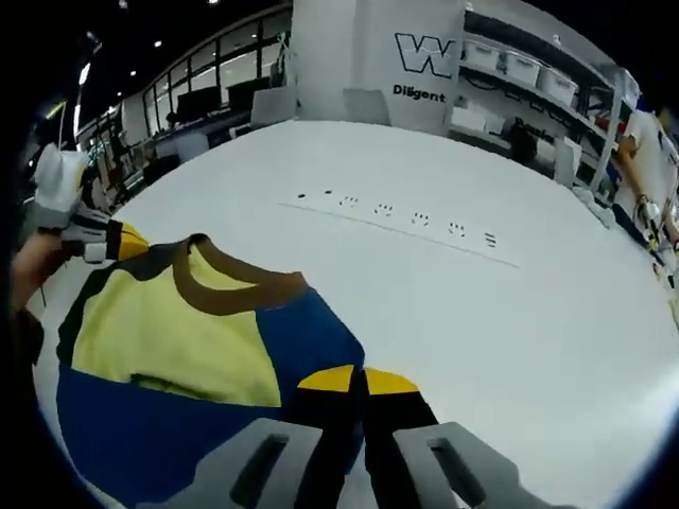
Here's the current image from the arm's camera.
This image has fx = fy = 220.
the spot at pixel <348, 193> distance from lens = 11 in.
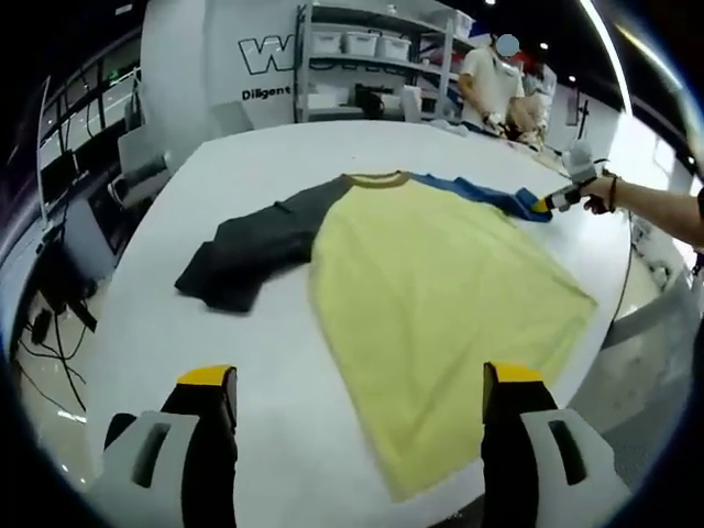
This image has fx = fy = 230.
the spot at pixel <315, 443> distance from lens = 5 in.
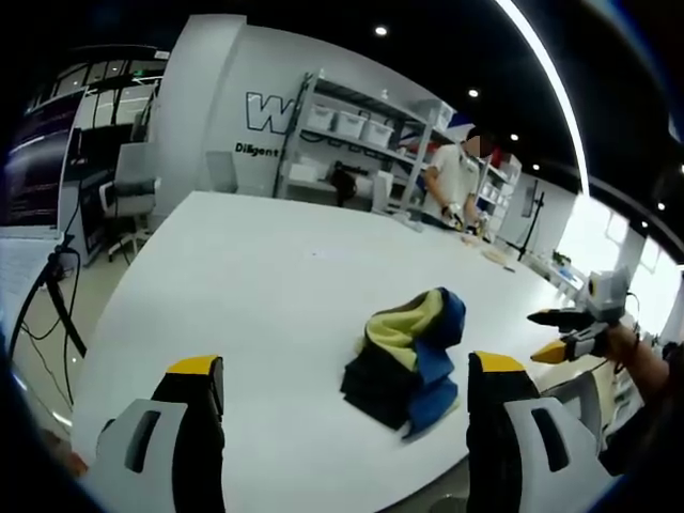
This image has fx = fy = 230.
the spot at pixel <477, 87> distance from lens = 98 in.
